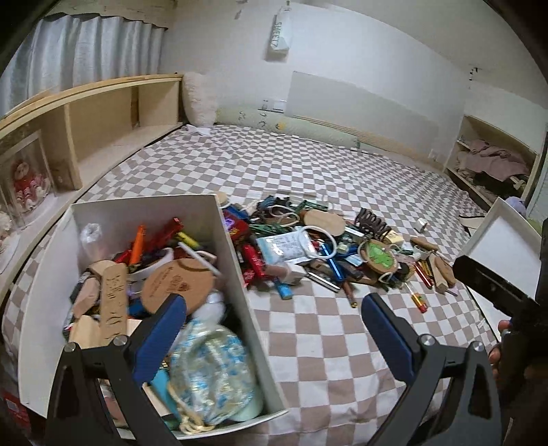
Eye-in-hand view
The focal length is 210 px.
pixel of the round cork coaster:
x=178, y=286
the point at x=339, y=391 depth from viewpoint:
21.4 centimeters
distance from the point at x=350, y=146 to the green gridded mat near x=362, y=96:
not in the image
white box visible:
yes
